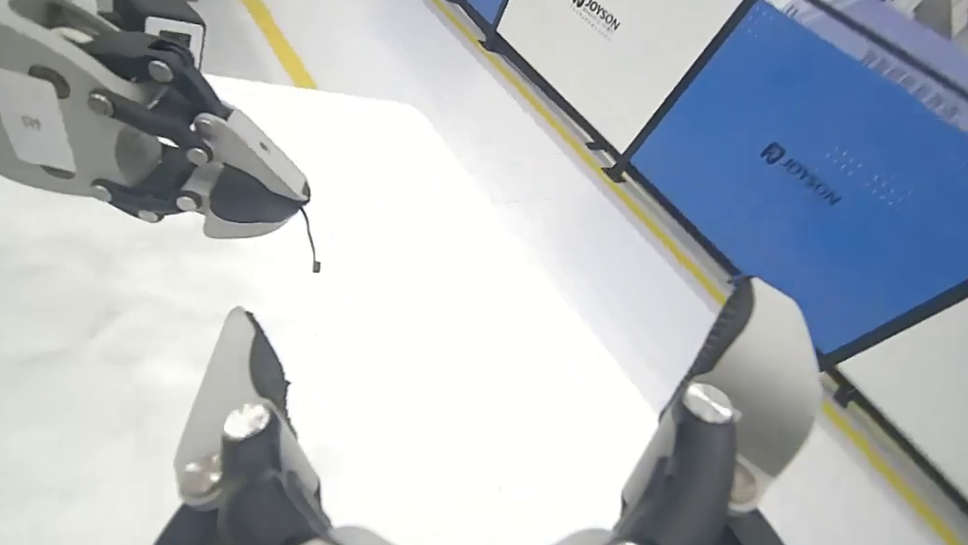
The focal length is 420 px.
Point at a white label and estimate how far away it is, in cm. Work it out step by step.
Pixel: (26, 102)
Edge pixels: (15, 72), (51, 167)
Apparent size = √((51 - 15)² + (167 - 72)²) = 102 px
Real size ≈ 4.2 cm
Depth = focal length · real size / apparent size = 420 · 4.2 / 102 = 17.3 cm
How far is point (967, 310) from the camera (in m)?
1.585
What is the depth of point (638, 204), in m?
2.303
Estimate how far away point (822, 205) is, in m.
1.835
